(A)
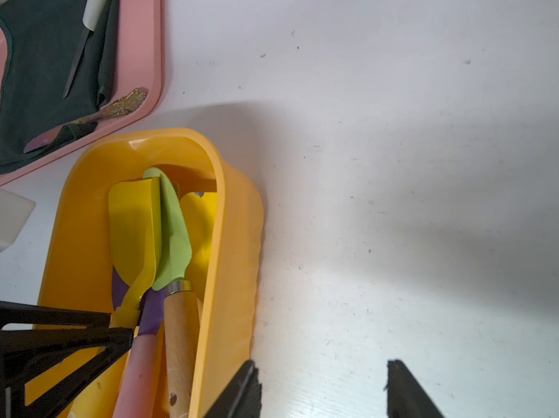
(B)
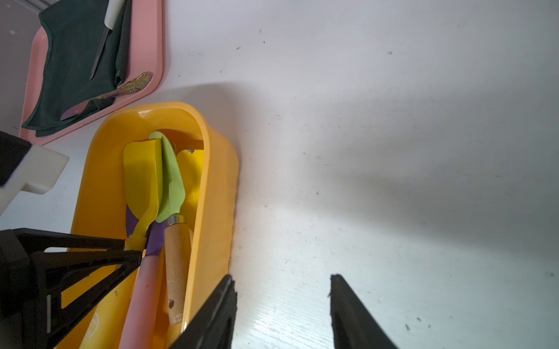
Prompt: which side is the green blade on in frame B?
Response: left

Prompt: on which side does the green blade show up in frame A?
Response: left

